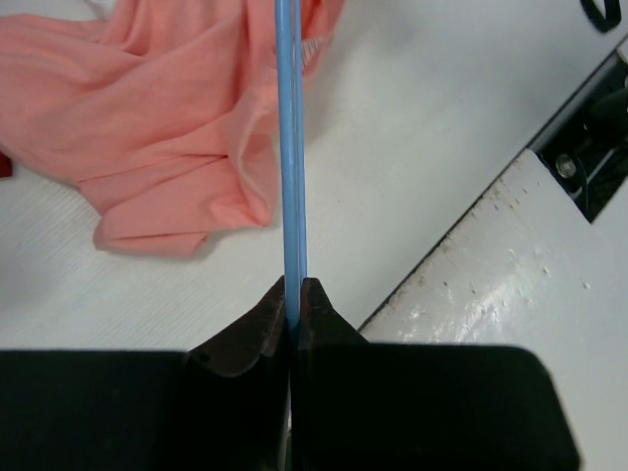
**Question:** Looking at this photo, is pixel (127, 271) or pixel (415, 246) farther from where the picture was taken?
**Answer:** Pixel (415, 246)

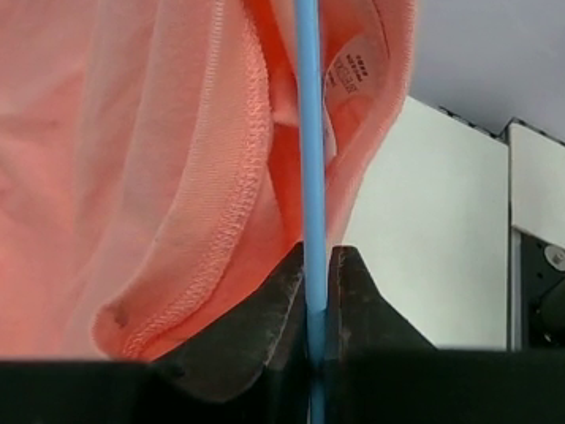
**Question:** Looking at this photo, is pixel (508, 298) or pixel (284, 287) farther from where the picture was taken?
**Answer:** Pixel (508, 298)

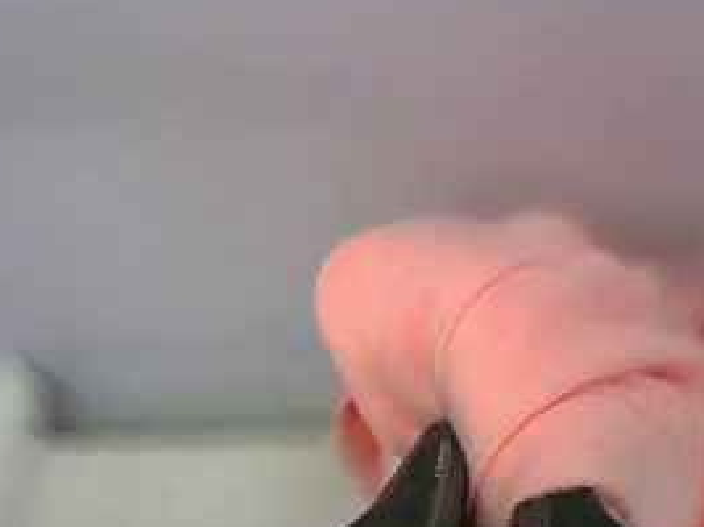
**Question:** Looking at this photo, is pixel (246, 17) or pixel (235, 214) farther from where the picture was taken?
**Answer:** Pixel (235, 214)

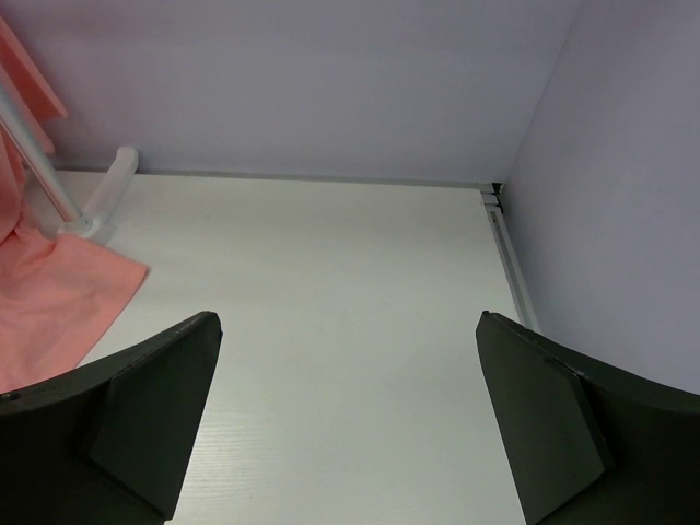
**Question:** Looking at this photo, is pixel (354, 162) or pixel (138, 376) farther from where the picture was taken?
**Answer:** Pixel (354, 162)

